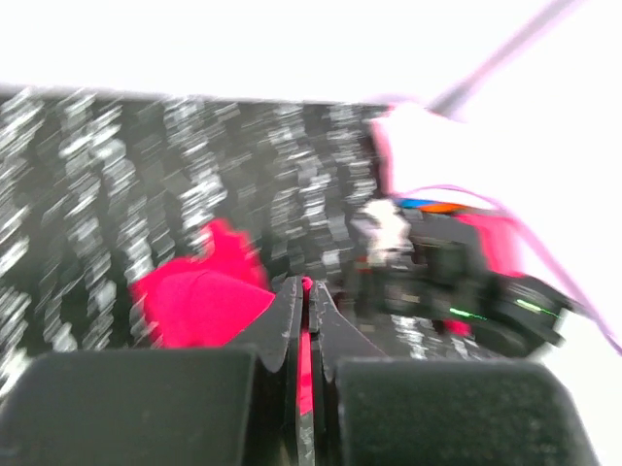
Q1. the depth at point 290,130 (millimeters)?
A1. 778 millimeters

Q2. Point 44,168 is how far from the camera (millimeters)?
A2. 554 millimeters

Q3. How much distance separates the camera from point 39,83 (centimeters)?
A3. 57.0 centimeters

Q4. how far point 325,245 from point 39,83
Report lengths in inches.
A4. 20.7 inches

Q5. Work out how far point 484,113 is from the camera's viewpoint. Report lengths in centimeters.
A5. 87.1 centimeters

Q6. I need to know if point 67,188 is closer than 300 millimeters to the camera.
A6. no

